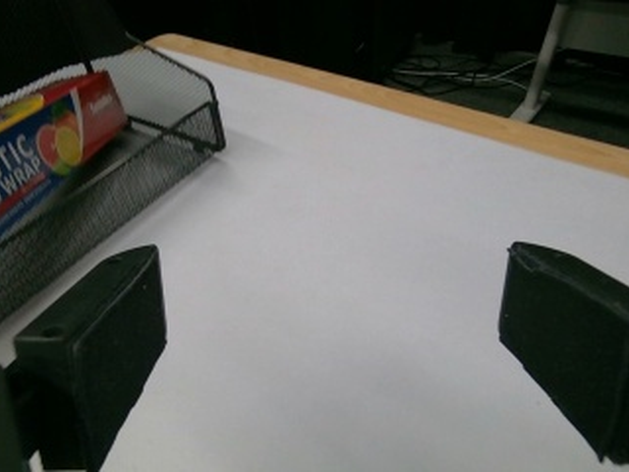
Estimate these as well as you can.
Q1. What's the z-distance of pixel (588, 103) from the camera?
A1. That's 1747 mm.

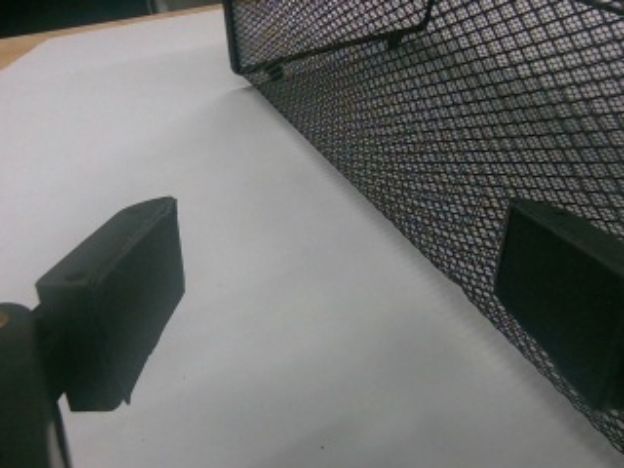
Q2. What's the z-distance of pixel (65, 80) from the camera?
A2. That's 311 mm.

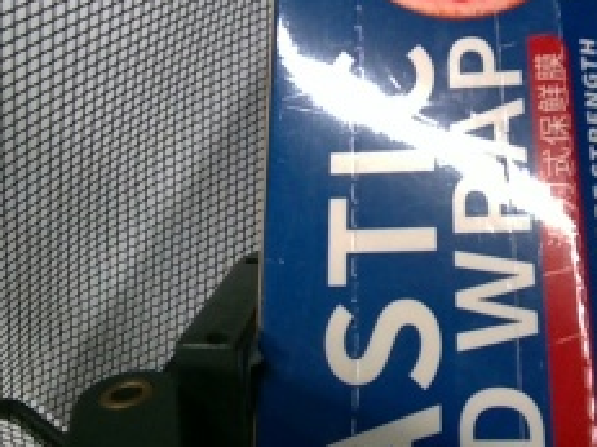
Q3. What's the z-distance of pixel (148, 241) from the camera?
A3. That's 223 mm.

